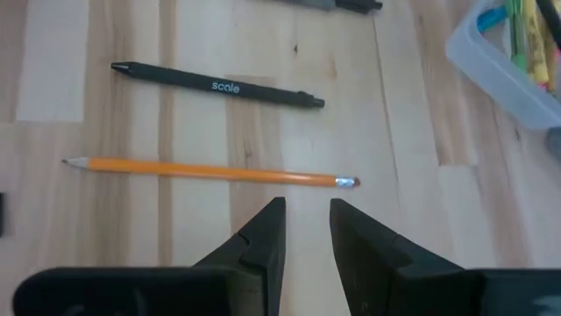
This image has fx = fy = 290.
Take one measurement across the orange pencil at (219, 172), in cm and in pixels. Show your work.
Physical span: about 19.4 cm
Edge pixels: (63, 161), (359, 182)
Span in the image = sqrt((359 - 63)^2 + (182 - 161)^2) = 297 px
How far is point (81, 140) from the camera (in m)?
0.17
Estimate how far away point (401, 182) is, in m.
0.23
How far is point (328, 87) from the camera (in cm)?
22.5
